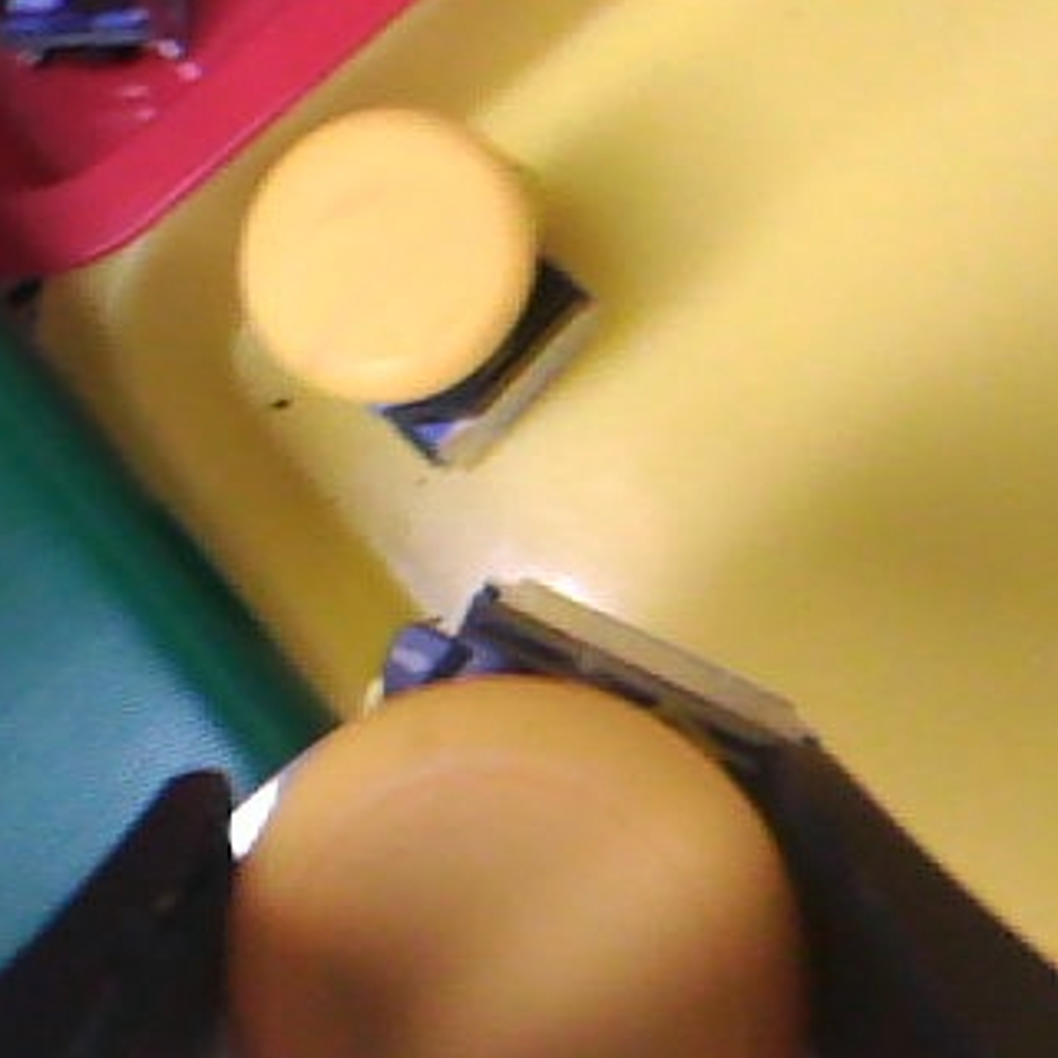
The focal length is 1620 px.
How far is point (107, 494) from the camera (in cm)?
22.4
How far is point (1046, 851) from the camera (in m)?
0.26
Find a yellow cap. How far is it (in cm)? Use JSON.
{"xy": [385, 233], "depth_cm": 21.0}
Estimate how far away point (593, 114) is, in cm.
28.6
